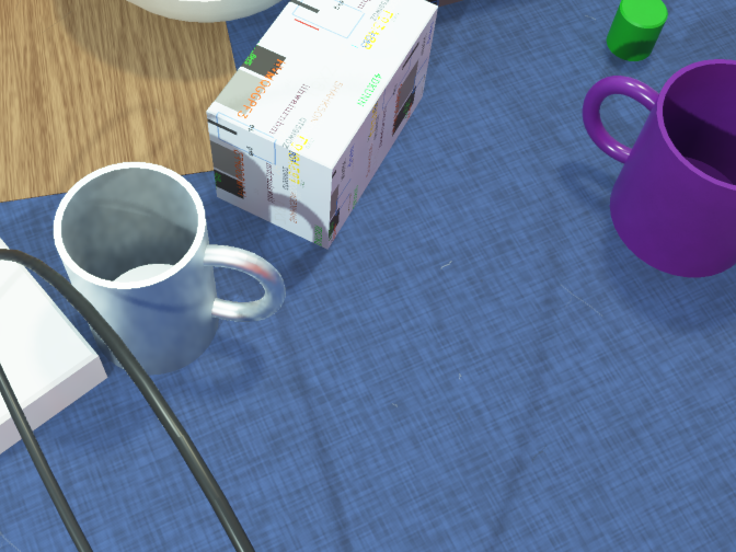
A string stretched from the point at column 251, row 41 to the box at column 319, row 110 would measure 14.5 cm.
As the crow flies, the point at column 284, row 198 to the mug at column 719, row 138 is 25.5 cm.
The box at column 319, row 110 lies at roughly 50.5 cm from the camera.
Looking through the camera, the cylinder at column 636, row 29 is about 61.4 cm away.
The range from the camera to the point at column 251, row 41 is 62.7 cm.
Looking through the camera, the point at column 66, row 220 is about 45.6 cm away.
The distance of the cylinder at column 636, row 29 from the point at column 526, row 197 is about 13.2 cm.
